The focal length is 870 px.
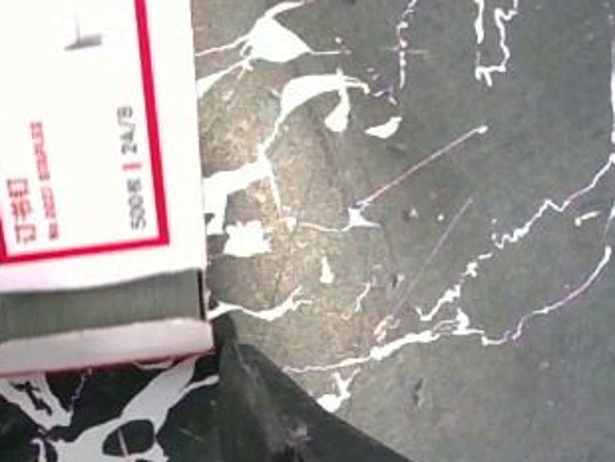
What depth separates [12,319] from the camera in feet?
0.442

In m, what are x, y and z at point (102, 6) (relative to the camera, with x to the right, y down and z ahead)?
(-0.028, -0.031, 0.117)

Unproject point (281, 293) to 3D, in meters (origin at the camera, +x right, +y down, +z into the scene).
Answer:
(-0.005, 0.011, 0.155)

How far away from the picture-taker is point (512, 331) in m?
0.166

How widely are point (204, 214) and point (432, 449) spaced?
0.203 ft

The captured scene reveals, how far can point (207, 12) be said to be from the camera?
0.477ft

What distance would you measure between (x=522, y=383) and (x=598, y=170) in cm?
4.0

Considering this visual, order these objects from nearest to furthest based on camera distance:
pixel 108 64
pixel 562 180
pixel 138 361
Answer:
pixel 108 64
pixel 138 361
pixel 562 180

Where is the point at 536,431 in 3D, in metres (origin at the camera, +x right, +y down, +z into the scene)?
(0.041, 0.037, 0.171)

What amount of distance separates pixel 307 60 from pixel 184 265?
0.041 m

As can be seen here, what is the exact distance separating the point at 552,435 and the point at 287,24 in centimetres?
9.0

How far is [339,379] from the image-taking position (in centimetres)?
16.0

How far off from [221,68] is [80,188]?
0.035 m

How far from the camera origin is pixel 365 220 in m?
0.157

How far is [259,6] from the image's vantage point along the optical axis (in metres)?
0.147

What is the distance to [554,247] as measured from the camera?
166 mm

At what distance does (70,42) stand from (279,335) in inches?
2.57

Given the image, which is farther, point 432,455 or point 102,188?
point 432,455

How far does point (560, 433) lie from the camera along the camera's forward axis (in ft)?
0.564

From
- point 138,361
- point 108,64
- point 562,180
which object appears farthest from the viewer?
point 562,180

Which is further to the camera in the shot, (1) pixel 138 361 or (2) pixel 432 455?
(2) pixel 432 455

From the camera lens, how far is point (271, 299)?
15.5 centimetres

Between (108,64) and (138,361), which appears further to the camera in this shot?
(138,361)
